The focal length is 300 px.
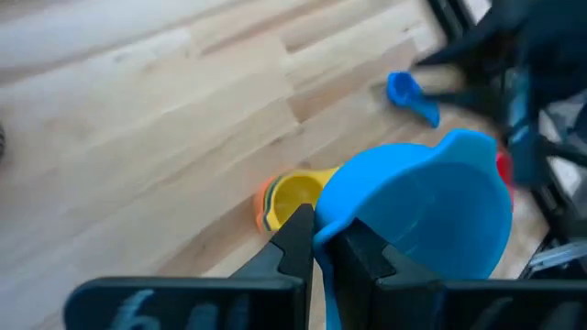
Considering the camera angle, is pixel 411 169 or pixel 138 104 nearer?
pixel 411 169

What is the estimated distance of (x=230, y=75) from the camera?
381mm

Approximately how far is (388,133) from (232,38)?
0.272 meters

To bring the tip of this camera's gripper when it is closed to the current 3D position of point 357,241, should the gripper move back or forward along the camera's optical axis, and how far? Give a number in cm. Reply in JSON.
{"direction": "back", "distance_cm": 3.4}

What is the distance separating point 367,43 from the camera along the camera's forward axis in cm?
48.4

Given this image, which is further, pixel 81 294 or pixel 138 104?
pixel 138 104

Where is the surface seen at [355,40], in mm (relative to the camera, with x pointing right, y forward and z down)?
(96, 475, -203)

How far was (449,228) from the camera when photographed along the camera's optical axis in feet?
0.397

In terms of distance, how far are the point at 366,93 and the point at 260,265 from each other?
1.456 ft

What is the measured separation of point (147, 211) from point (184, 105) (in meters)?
0.128

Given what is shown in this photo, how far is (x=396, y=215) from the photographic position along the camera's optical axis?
4.89 inches

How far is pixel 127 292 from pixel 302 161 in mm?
371

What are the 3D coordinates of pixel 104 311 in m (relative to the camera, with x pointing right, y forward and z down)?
(-0.023, 0.036, 0.018)

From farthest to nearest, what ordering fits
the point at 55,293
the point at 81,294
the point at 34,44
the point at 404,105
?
the point at 404,105 > the point at 34,44 > the point at 55,293 > the point at 81,294

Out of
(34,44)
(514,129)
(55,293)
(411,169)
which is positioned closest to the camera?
(411,169)

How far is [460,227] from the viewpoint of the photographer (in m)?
0.119

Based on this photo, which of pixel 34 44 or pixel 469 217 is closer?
pixel 469 217

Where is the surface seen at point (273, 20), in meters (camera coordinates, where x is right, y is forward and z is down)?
(-0.030, 0.418, -0.208)

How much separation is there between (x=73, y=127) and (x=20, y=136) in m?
0.043

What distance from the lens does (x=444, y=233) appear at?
0.122 meters

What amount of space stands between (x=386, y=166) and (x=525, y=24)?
205 millimetres

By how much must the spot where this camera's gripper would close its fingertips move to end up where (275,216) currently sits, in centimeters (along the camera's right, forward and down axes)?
(-3.1, 20.5, 3.3)

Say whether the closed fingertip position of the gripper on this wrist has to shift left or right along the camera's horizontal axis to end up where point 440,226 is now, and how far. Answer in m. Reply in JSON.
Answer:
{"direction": "right", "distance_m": 0.050}

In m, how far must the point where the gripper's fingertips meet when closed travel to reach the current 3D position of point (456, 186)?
0.054

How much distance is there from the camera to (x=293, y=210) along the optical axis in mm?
358

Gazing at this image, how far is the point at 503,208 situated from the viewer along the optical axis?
109 millimetres

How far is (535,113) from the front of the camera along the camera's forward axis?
212 millimetres
